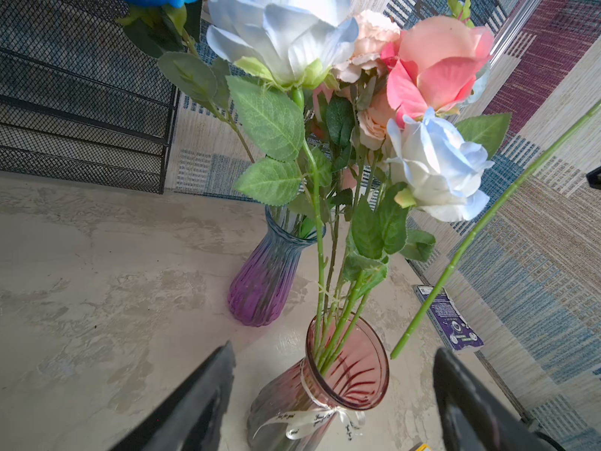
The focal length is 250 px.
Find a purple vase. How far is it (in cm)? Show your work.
Location: (261, 284)
Endpoints: (246, 261), (291, 283)
Size in pixels = sqrt((291 - 246)**2 + (283 - 261)**2) = 50 px
Real size ~ 8.3 cm
Distance = focal length * real size / size in pixels = 250 * 8.3 / 50 = 41.5 cm
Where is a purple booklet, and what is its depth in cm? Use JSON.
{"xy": [459, 337], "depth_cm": 70.3}
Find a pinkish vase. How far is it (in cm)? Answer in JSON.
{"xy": [351, 387], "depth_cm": 28.5}
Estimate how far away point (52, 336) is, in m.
0.33
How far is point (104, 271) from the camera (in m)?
0.41
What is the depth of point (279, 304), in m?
0.45
